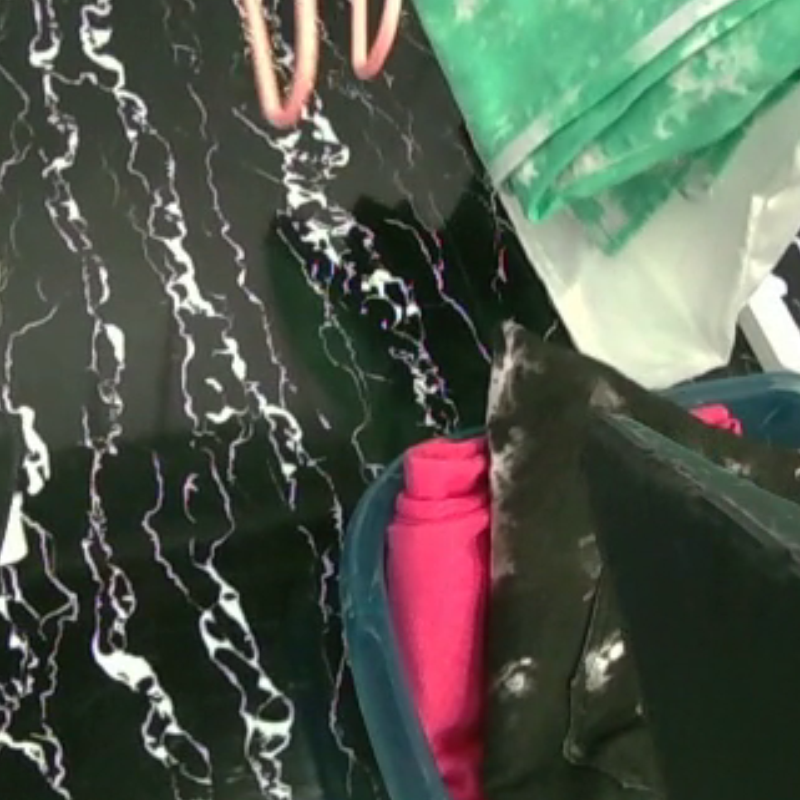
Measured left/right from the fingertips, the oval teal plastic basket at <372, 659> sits 3 cm right.
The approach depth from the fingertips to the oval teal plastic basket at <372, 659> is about 8 cm.
